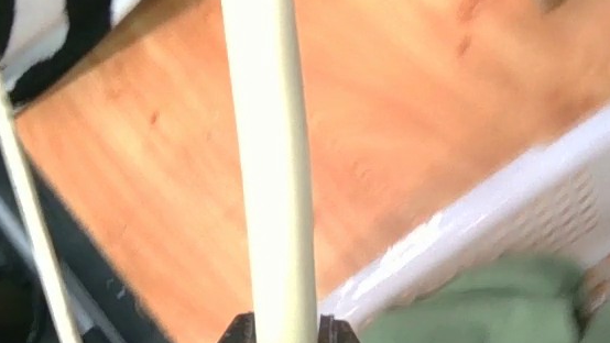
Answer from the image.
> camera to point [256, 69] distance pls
4.4 in
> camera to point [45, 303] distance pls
18.7 in
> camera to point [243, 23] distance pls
4.5 in
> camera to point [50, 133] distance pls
20.4 in
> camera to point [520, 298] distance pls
12.1 in
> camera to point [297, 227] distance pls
4.4 in
